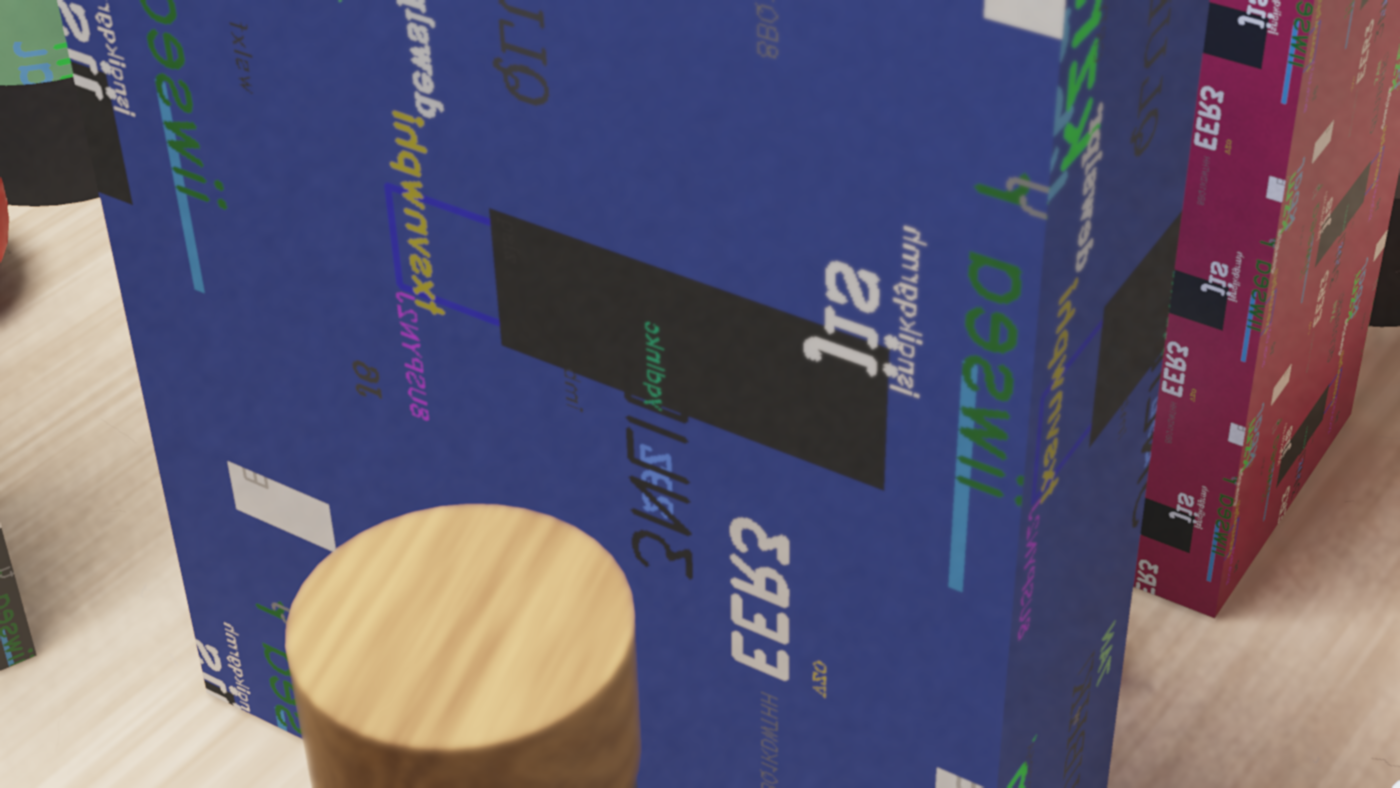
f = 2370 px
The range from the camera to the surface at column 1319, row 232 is 49.4 cm.
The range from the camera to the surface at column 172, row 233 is 43.0 cm.
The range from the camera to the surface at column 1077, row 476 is 37.3 cm.
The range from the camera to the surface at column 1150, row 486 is 51.8 cm.
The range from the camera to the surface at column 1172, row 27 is 34.0 cm.
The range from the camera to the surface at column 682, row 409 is 38.1 cm.
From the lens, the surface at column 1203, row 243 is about 47.5 cm away.
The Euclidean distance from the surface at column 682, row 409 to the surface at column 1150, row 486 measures 17.2 cm.
